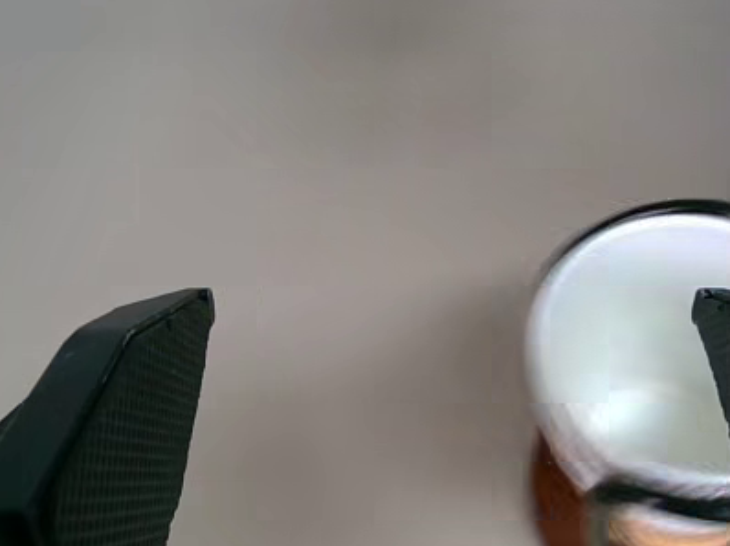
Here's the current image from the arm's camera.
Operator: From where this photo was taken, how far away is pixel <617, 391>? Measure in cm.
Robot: 22.6 cm, roughly.
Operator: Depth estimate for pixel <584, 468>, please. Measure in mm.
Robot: Estimated at 187 mm.
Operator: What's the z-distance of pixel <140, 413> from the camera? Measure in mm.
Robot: 76 mm or so.
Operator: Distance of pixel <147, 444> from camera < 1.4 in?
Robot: No
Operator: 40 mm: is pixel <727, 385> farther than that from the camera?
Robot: Yes
